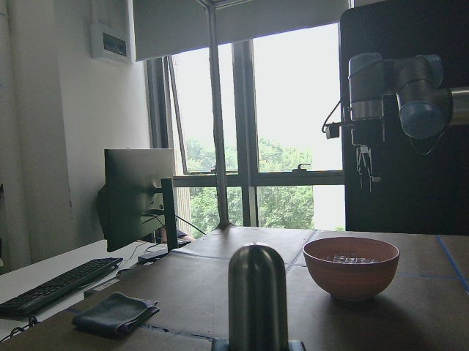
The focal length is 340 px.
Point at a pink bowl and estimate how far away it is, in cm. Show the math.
Position in the image: (354, 268)
Edge pixels: (308, 269), (396, 269)
Apparent span = 396 - 308 = 88 px
True span ≈ 16.8 cm
Distance = focal length * true span / apparent span = 340 * 16.8 / 88 = 64.9 cm
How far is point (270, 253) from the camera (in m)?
0.13
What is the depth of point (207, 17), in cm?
147.6
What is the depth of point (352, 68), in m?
0.81
